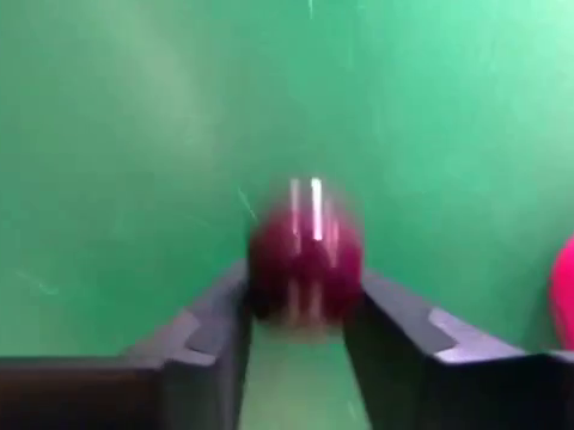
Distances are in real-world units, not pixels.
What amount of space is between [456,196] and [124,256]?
0.10m

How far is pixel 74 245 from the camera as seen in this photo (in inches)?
4.14

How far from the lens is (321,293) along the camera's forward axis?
0.278ft

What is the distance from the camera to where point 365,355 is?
0.09 metres

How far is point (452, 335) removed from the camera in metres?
0.07

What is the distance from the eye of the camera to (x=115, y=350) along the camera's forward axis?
107 millimetres

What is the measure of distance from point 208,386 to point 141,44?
0.307 feet

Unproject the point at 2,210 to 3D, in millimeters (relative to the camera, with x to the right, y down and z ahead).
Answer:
(-78, -1, 103)

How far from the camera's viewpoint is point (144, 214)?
4.21 inches

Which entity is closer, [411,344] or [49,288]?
[411,344]

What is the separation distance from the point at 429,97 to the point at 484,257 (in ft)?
0.17

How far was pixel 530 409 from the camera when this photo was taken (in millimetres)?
42

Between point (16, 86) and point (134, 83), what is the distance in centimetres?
3.2

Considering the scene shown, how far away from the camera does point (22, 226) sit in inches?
4.07

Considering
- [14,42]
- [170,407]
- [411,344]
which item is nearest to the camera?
[170,407]

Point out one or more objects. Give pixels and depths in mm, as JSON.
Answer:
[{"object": "glossy red fruit", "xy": [303, 251], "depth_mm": 85}]

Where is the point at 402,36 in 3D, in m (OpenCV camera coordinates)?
(0.033, -0.052, 0.114)

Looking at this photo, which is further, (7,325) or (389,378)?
(7,325)
